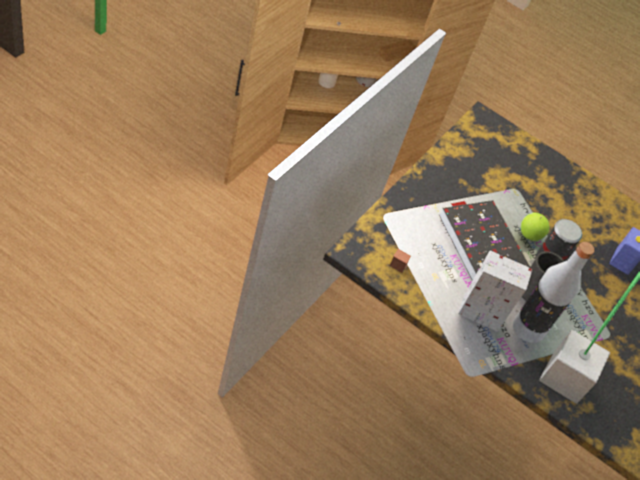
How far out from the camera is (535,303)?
1891 millimetres

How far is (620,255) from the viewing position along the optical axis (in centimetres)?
212.7

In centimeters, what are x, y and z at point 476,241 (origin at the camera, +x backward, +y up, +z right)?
(-208.5, -0.4, 36.5)

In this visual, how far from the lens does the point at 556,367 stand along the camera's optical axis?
1858mm

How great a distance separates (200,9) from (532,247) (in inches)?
86.84

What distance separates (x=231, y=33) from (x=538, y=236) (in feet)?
6.770

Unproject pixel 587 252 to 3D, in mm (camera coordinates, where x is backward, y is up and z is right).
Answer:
(-1756, -25, 525)

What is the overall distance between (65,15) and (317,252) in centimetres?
171.1

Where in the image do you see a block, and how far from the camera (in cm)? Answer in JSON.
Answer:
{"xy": [400, 260], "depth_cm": 199.2}

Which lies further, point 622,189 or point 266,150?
point 622,189

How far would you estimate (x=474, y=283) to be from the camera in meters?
1.913

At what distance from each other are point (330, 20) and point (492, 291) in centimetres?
145.7

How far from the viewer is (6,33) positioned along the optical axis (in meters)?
3.361

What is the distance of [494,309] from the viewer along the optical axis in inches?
75.70

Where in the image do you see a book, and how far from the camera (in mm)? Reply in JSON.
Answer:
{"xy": [480, 234], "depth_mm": 2101}

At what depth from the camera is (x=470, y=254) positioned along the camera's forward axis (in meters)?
2.057

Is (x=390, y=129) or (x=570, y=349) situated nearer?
(x=570, y=349)

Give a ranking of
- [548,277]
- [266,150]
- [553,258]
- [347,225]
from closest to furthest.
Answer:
[548,277]
[553,258]
[347,225]
[266,150]

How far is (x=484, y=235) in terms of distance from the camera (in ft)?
6.894
